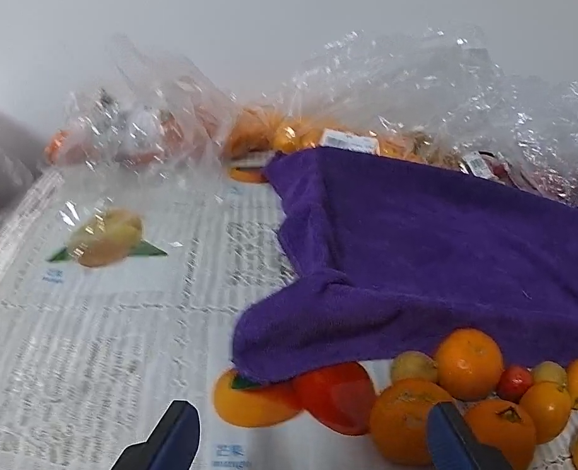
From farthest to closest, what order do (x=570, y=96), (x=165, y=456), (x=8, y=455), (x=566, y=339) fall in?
(x=570, y=96) → (x=566, y=339) → (x=8, y=455) → (x=165, y=456)

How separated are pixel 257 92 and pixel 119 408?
0.41m

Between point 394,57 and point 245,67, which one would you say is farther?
point 245,67

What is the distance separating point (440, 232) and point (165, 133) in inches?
10.21

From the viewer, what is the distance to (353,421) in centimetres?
16.9

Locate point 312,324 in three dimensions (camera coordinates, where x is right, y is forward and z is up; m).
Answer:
(0.011, 0.186, -0.044)

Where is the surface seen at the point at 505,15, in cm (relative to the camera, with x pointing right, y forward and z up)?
(29.4, 42.9, 33.3)

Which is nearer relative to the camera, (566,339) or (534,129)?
(566,339)

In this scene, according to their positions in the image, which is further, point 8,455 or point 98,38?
point 98,38

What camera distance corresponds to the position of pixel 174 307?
0.720 ft

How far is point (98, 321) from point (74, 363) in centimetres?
3.2

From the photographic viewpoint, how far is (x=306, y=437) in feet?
0.52

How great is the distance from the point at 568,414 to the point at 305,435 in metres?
0.14

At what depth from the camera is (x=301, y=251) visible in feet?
0.80

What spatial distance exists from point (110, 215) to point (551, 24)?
634 mm

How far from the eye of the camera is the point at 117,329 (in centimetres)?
20.0

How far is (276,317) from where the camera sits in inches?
7.31

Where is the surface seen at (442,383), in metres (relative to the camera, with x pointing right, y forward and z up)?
(0.081, 0.181, -0.076)

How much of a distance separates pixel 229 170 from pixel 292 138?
0.09 metres

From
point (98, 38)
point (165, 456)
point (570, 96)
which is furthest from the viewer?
point (98, 38)

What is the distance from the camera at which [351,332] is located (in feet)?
0.64

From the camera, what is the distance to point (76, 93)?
31.8 cm

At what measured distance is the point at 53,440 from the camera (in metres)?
0.14
